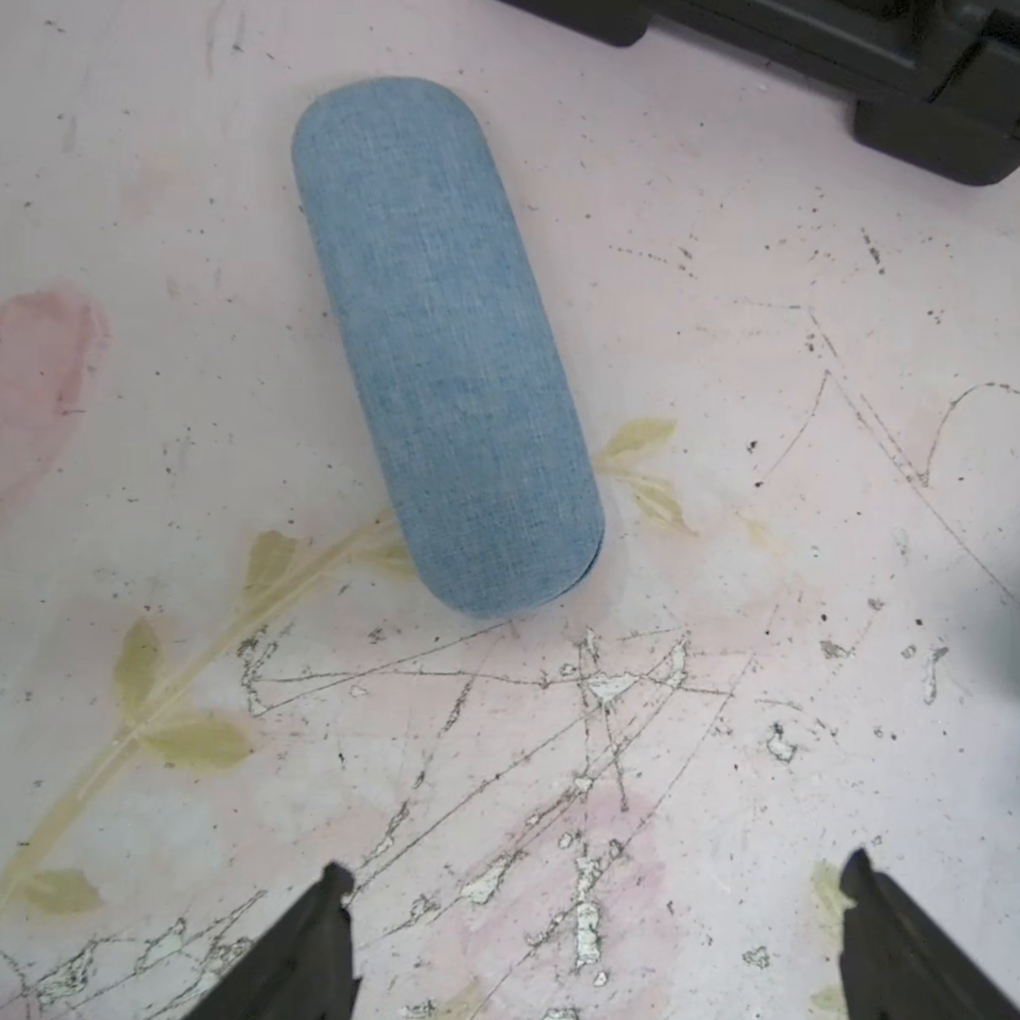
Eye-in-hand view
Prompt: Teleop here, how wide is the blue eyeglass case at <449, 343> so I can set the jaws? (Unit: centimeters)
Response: 5.8

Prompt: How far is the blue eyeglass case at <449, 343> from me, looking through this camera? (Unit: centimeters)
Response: 18.6

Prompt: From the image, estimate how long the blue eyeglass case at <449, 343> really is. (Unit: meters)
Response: 0.160

